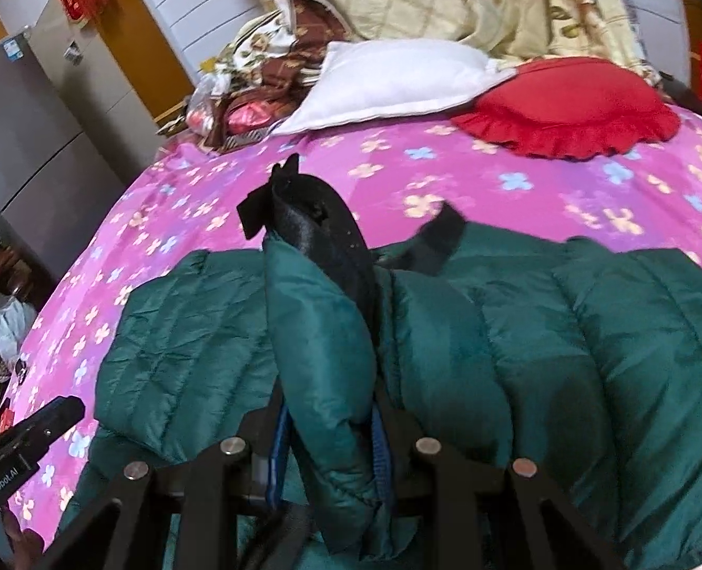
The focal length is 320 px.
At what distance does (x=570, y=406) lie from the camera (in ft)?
0.401

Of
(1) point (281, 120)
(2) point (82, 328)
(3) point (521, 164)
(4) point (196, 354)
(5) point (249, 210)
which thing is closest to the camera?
(5) point (249, 210)

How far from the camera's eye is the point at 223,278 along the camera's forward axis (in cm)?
26.7

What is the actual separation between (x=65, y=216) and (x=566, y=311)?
1582 mm

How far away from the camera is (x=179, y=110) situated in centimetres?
106.2

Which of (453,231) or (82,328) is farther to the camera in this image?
(82,328)

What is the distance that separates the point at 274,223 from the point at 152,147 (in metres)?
1.731

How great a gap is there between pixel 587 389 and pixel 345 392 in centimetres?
12.8

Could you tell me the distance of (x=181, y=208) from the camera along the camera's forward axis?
1.807 ft

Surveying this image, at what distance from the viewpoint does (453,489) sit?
0.194 ft

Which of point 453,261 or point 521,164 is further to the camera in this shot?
point 521,164

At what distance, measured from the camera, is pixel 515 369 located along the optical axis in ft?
0.468

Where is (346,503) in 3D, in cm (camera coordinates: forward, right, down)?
(8.8, 0.0, 7.1)

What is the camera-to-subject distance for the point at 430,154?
1.287ft

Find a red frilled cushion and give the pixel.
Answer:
[576,105]

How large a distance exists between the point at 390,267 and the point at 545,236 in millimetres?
153

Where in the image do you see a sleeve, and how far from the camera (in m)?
[324, 342], 0.089 m

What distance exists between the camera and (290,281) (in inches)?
3.73

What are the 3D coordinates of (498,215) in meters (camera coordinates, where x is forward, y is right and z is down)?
(0.286, 0.144, -0.068)
